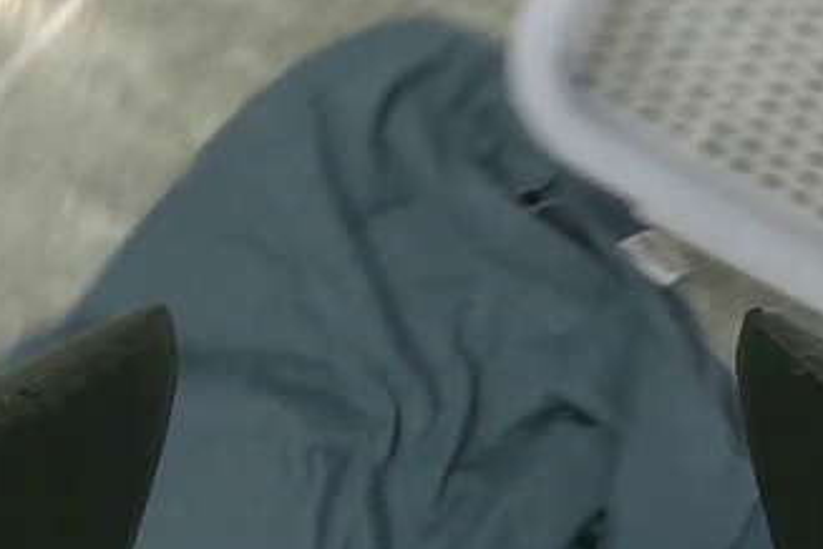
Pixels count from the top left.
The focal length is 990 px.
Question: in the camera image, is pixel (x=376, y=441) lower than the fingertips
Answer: Yes

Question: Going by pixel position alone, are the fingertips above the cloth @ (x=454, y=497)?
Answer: Yes

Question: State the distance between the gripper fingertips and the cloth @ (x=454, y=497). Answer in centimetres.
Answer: About 25.5 centimeters

